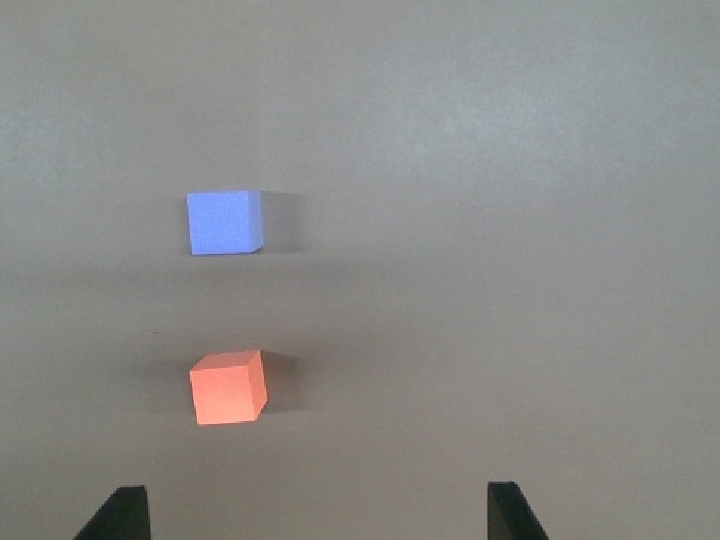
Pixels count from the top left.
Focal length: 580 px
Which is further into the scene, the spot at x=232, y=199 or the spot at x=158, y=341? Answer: The spot at x=158, y=341
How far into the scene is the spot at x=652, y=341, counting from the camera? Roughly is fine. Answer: 623 mm
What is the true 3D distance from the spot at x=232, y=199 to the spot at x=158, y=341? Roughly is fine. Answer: 209 mm
